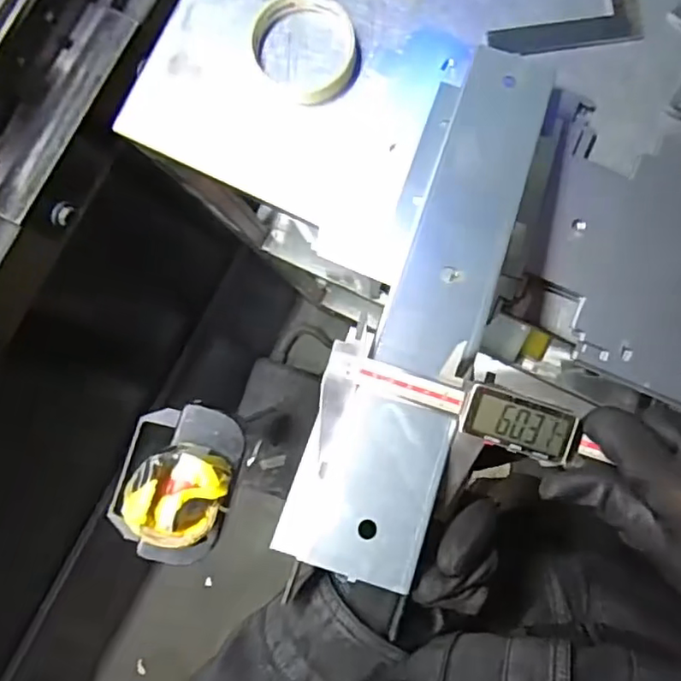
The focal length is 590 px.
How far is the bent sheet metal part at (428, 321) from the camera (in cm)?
35.4
